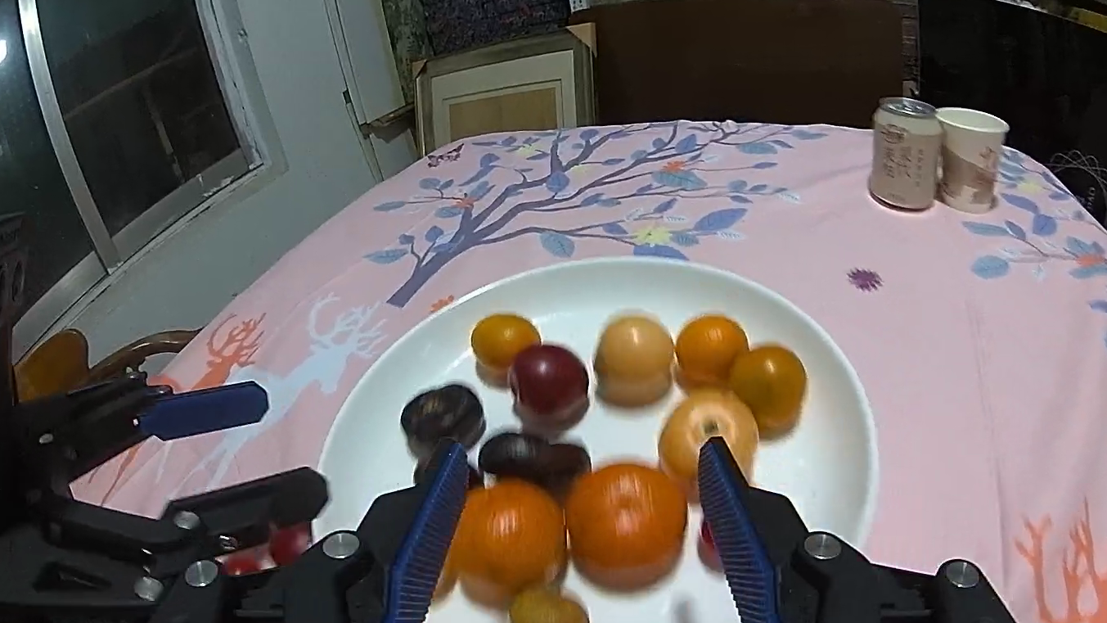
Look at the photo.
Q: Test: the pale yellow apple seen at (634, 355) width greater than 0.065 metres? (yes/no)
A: no
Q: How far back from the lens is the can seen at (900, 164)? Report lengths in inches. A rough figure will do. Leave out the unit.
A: 14
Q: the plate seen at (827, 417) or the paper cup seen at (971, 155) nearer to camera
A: plate
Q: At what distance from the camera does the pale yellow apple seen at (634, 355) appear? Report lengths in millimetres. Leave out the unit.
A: 234
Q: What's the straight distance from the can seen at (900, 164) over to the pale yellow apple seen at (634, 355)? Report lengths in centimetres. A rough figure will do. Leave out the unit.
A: 31
